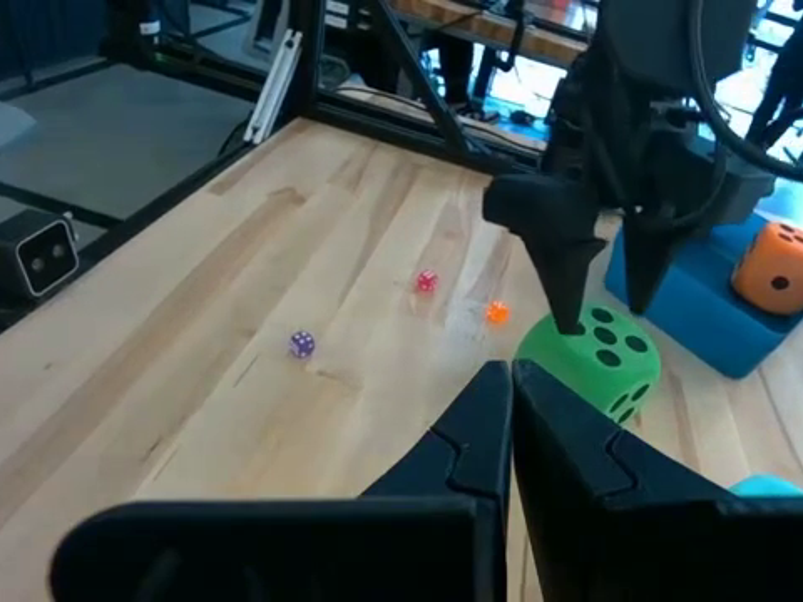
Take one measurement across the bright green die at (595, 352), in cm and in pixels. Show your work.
Physical size ≈ 8.6 cm
Edge pixels: (544, 319), (651, 387)
Apparent size = √((651 - 544)² + (387 - 319)²) = 127 px
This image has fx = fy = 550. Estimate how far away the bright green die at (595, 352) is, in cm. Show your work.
Distance = focal length · physical size / apparent size = 550 · 8.6 / 127 = 37.2 cm
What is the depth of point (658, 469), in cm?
6.5
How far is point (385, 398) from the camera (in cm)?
39.1
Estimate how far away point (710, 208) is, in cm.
29.7
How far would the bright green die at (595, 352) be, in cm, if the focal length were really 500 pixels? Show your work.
Distance = focal length · physical size / apparent size = 500 · 8.6 / 127 = 33.9 cm
